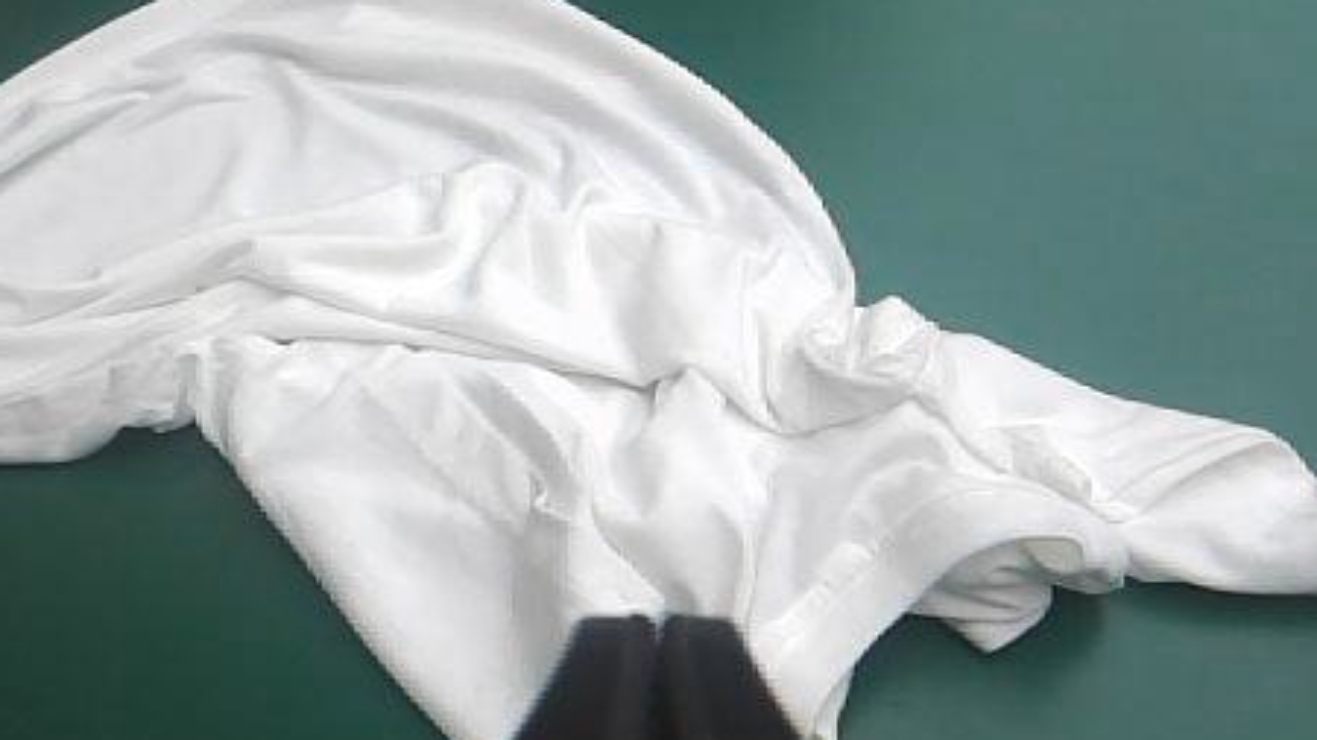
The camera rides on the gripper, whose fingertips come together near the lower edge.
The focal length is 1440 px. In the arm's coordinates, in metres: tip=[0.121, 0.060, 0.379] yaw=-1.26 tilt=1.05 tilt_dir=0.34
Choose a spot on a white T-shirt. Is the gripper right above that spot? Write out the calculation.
White T-shirt: at (501, 305)
Where the gripper would land: below the picture
Error right in the picture ≈ -0.067 m
Error up in the picture ≈ 0.291 m
Picture right, in the arm's axes = (cos(yaw), sin(yaw)) = (cos(-1.26), sin(-1.26)) = (0.306, -0.952)
Picture up, in the arm's axes = (-sin(yaw), cos(yaw)) = (0.952, 0.306)
Move = error right · picture right + error up · picture up = -0.067 · (0.306, -0.952) + 0.291 · (0.952, 0.306) = (0.257, 0.153) m
Goal = tip + move = (0.121, 0.060) + (0.257, 0.153) = (0.378, 0.213) m
Distance to move = √(0.257² + 0.153²) = 0.299 m
Lined up (within 0.02 m)? 0.299 ≥ 0.02, so no
